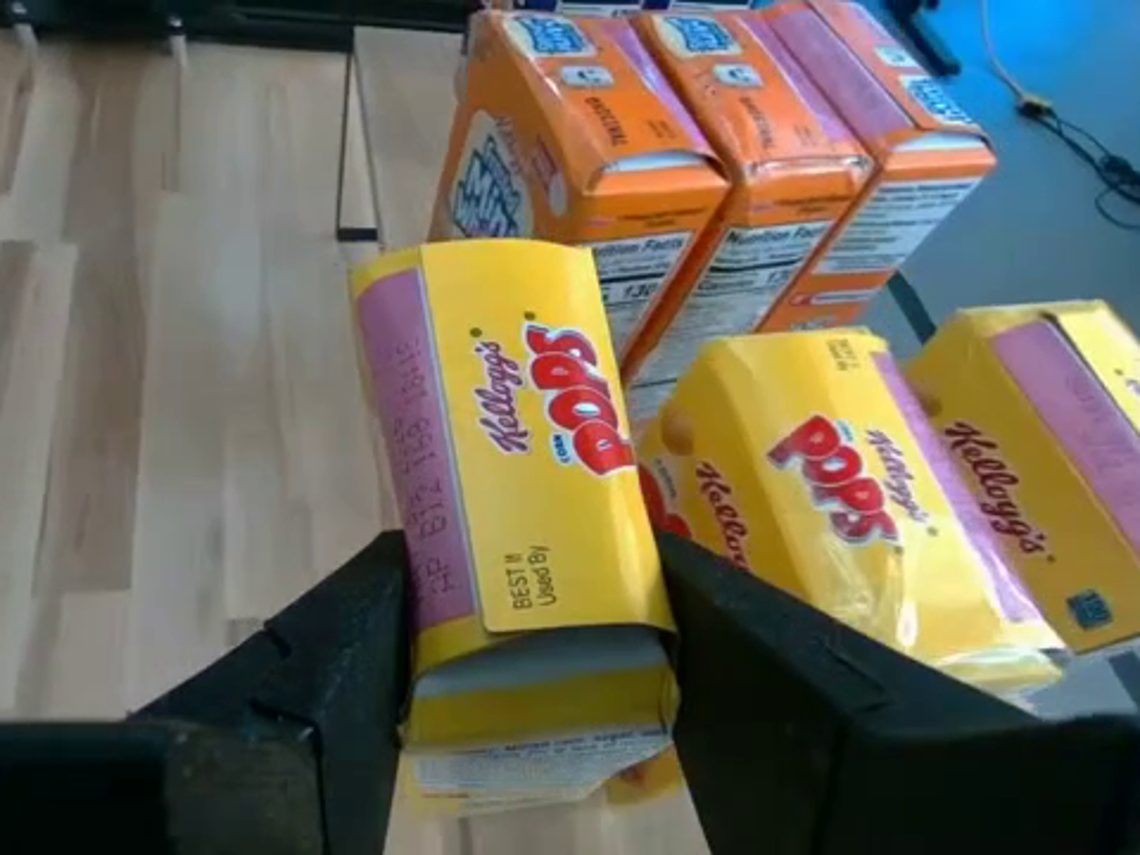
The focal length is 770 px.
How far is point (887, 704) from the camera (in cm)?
5.9
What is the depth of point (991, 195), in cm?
234.2
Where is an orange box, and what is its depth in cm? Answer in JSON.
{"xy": [583, 167], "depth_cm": 17.2}
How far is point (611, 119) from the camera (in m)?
0.178
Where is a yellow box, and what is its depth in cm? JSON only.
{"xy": [540, 711], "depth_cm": 9.0}
